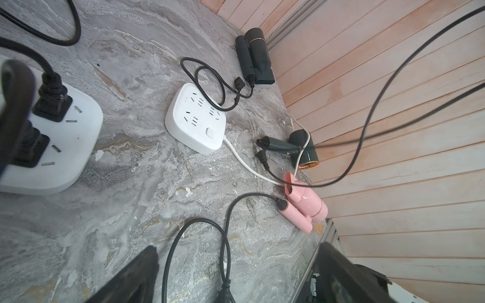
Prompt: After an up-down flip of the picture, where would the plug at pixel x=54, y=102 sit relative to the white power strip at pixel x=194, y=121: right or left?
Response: left

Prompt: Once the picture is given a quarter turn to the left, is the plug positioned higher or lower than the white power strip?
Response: lower

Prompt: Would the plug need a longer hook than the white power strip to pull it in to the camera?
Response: no

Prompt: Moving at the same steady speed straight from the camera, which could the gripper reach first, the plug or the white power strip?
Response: the plug

